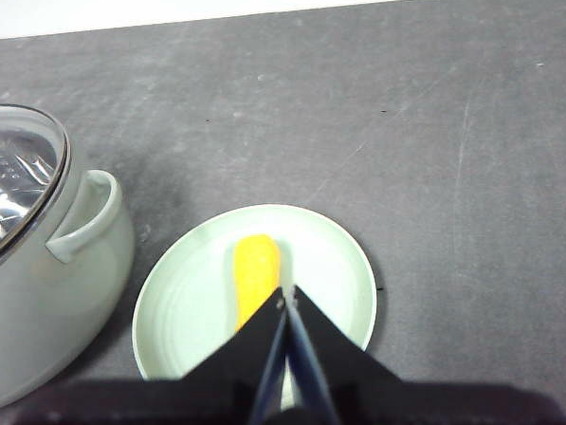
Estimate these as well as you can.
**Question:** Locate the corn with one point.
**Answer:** column 256, row 273

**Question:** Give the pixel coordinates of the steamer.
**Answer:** column 59, row 273

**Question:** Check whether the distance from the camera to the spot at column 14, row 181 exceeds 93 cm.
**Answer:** no

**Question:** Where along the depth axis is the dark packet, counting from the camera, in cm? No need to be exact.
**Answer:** dark packet not found

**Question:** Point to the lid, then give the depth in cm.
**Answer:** column 15, row 189, 44 cm

